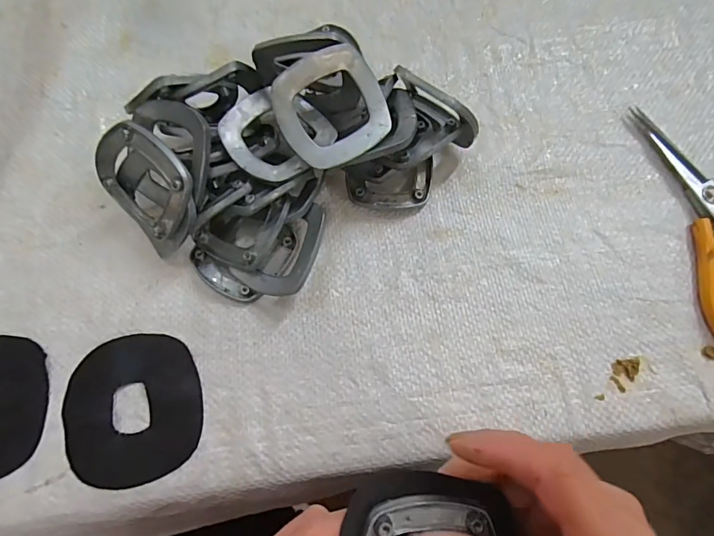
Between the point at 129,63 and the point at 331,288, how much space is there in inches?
9.10

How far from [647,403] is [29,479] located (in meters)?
0.347

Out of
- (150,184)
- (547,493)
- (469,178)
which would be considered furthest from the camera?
(469,178)

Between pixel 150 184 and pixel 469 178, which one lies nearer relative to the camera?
pixel 150 184

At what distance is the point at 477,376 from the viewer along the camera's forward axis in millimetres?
254

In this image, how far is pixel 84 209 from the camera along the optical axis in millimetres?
292

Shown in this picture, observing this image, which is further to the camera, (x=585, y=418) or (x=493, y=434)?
(x=585, y=418)

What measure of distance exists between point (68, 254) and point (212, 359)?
4.81 inches

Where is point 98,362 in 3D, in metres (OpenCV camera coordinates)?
(-0.153, 0.056, 0.258)

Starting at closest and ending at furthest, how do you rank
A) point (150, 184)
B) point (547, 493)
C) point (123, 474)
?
point (547, 493) → point (123, 474) → point (150, 184)

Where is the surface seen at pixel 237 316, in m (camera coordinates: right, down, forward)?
(-0.073, 0.029, 0.267)

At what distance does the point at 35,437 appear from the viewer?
245 millimetres

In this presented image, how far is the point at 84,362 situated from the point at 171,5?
27.7 cm

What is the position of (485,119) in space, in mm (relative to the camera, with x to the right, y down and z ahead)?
(90, -104, 306)

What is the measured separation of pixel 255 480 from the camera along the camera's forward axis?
0.788 feet

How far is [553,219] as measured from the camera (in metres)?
0.284

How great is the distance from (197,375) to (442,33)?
0.299 meters

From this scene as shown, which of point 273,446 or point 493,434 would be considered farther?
point 273,446

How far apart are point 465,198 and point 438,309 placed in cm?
7.8

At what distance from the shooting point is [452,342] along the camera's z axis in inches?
10.26

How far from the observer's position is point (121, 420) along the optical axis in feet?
0.809

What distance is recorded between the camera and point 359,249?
11.03 inches

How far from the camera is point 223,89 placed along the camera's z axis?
269 millimetres
